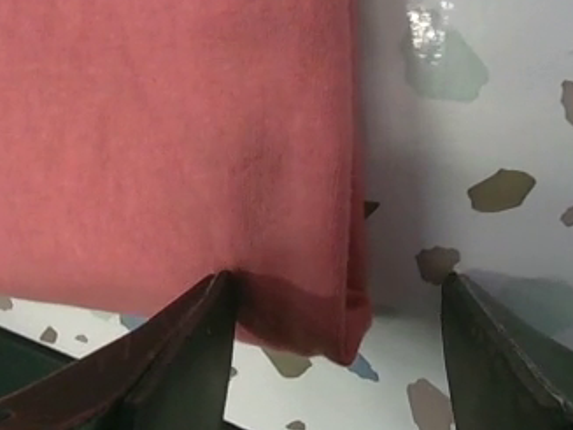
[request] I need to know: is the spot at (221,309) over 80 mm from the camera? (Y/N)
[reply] Y
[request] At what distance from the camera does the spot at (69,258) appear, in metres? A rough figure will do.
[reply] 0.17 m
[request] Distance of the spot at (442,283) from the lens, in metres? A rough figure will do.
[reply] 0.15 m
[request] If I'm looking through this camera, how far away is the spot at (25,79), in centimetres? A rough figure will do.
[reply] 16 cm
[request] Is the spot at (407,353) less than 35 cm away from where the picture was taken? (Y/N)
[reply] Y
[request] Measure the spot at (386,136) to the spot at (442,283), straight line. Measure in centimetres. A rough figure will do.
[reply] 3 cm
